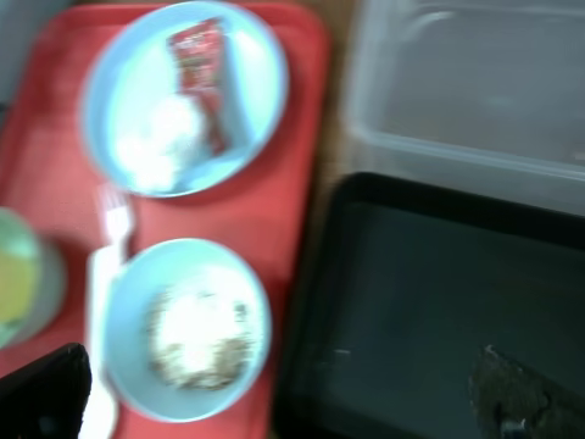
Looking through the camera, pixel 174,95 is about 32 centimetres away.
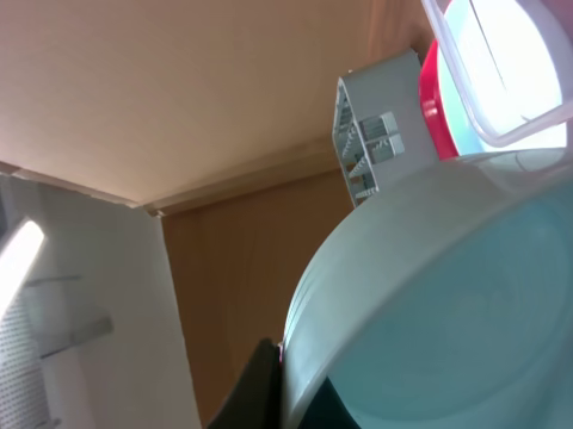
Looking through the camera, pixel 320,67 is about 71 centimetres away.
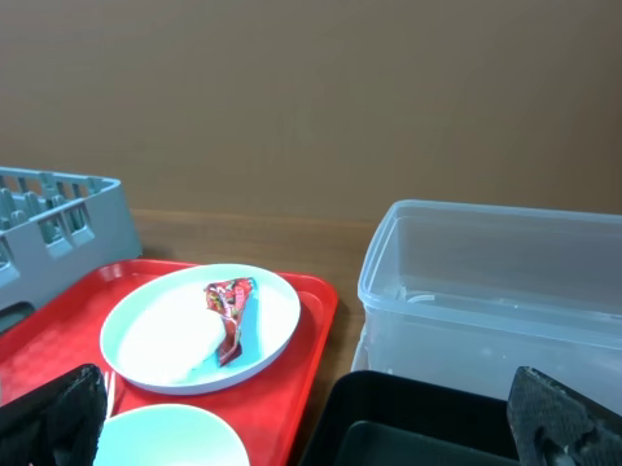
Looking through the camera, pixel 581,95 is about 50 centimetres away.
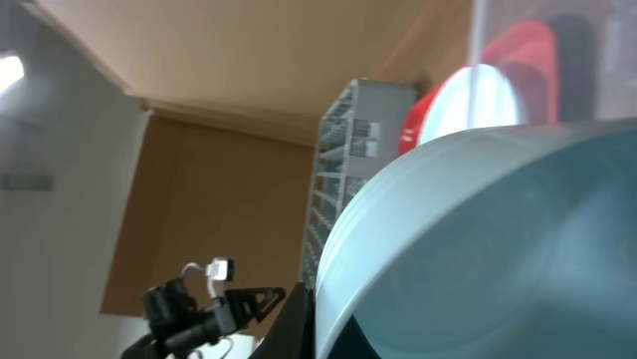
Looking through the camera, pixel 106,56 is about 85 centimetres away.
